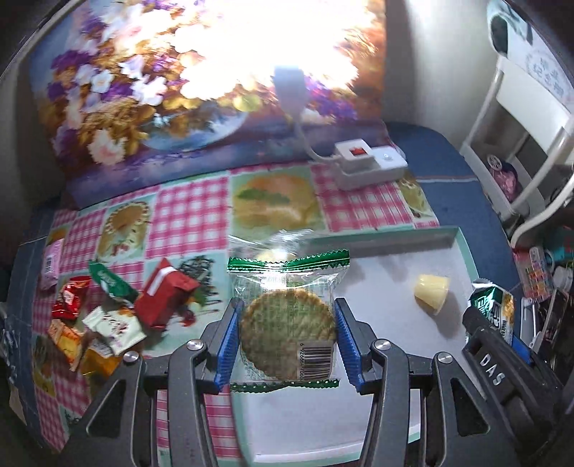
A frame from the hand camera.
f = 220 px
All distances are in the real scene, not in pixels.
distance from point (x=167, y=105) to point (x=366, y=163):
0.288 meters
nearer the camera, point (x=288, y=220) or point (x=413, y=342):
Point (x=413, y=342)
distance the pink-checked food-print mat @ (x=187, y=212) to point (x=351, y=162):
0.232 meters
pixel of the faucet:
Faucet not visible
the white power strip range from camera:
0.264 meters
green-rimmed white tray position in the image:
(x=462, y=244)
